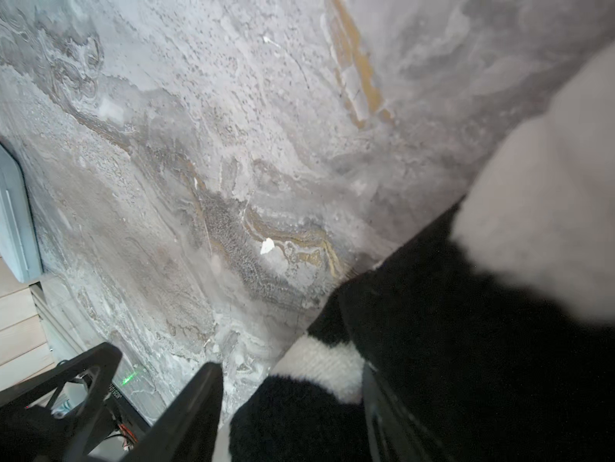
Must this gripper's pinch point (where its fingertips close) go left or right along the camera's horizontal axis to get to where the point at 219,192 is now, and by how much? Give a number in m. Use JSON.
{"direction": "left", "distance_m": 0.048}

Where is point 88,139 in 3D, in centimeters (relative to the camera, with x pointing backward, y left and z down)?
(-20.8, 18.3, -7.1)

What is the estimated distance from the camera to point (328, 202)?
115 millimetres

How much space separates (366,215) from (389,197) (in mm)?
11

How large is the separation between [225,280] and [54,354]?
0.698 metres

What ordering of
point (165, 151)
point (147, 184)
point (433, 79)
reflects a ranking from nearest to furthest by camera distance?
point (433, 79) < point (165, 151) < point (147, 184)

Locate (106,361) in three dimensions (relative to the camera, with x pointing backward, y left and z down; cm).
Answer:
(-15.7, 12.5, 7.6)

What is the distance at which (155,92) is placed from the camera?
0.149 metres

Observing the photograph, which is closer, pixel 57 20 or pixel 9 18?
pixel 57 20

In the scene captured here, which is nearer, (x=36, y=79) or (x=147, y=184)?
(x=147, y=184)

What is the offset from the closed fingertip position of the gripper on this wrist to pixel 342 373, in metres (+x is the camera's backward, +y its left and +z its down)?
(-0.005, -0.016, 0.001)

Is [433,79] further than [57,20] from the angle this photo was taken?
No

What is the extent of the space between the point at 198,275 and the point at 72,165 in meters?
0.179

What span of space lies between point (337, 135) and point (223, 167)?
0.068 metres

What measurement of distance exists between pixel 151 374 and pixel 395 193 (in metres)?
0.340

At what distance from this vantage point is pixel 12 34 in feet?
0.740

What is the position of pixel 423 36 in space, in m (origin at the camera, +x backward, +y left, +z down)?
(-0.082, -0.036, -0.057)

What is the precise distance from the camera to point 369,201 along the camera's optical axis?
0.106 m

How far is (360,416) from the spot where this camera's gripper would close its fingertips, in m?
0.029

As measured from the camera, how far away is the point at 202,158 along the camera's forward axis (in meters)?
0.146

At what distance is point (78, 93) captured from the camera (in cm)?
19.4

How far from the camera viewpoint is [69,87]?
0.652 feet

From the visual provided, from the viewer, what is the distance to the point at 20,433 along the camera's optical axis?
13.9 cm

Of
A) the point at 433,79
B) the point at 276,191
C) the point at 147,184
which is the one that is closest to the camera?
the point at 433,79

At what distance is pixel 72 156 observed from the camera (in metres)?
0.235

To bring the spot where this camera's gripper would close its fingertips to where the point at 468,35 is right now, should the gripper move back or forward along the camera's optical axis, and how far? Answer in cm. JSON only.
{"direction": "back", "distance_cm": 1.8}

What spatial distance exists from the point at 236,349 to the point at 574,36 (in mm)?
215
